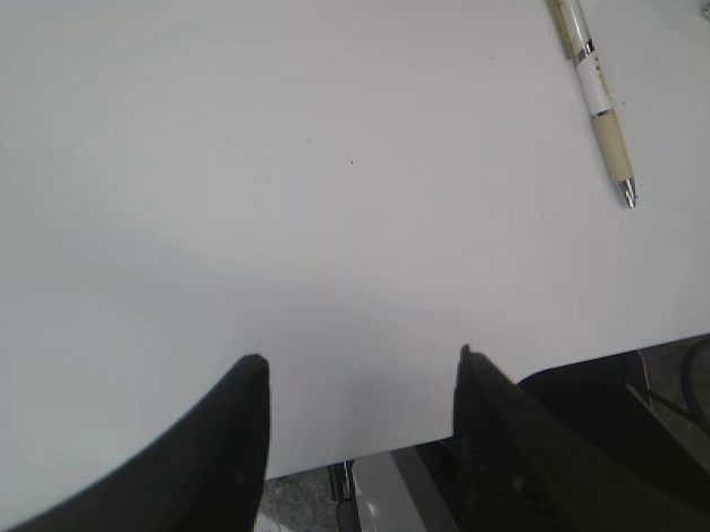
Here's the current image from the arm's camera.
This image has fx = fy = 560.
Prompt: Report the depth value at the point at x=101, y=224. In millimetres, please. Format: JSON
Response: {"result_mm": 289}

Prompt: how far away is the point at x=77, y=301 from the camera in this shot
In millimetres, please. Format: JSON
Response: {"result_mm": 289}

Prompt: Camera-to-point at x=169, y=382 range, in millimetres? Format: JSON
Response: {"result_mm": 294}

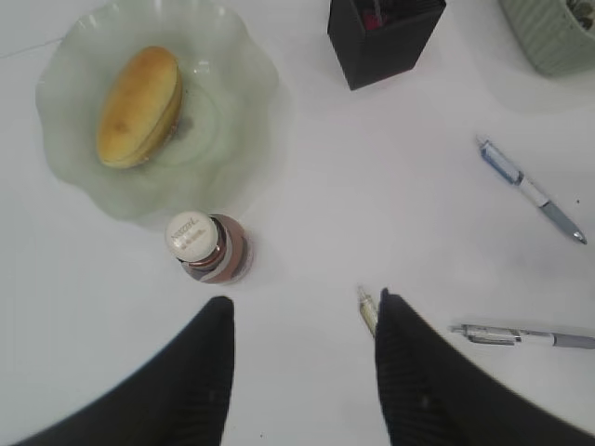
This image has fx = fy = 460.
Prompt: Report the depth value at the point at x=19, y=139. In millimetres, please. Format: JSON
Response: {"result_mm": 467}

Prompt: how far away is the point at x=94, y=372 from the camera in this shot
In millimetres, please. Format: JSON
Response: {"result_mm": 430}

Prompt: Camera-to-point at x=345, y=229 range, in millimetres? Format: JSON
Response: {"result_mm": 455}

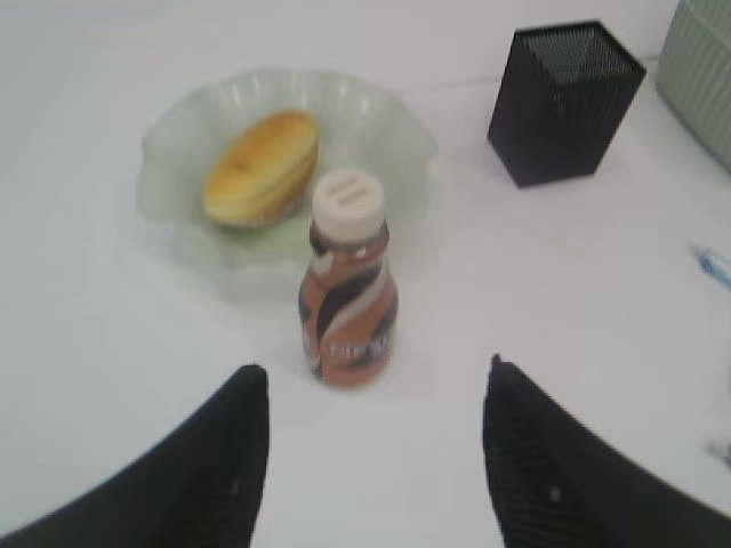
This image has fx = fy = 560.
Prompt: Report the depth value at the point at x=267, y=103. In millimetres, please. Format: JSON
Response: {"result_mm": 473}

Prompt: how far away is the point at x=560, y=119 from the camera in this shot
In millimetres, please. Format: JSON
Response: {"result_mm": 418}

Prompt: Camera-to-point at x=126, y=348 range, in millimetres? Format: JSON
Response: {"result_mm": 375}

